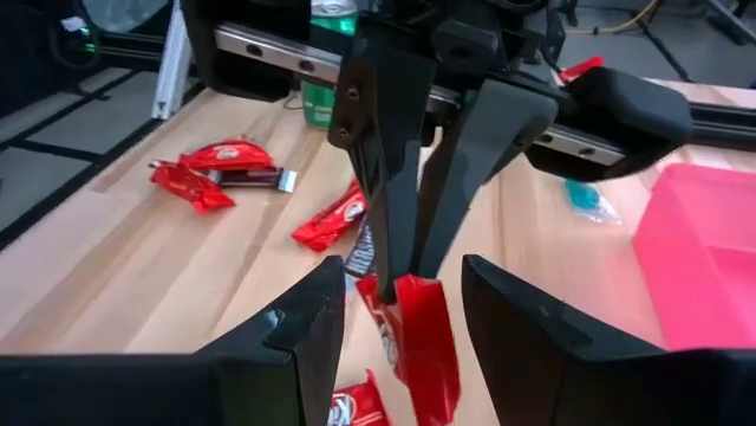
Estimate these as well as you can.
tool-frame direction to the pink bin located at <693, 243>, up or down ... down
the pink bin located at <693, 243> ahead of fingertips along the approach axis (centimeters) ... 11.9
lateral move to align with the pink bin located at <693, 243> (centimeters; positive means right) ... 18.6
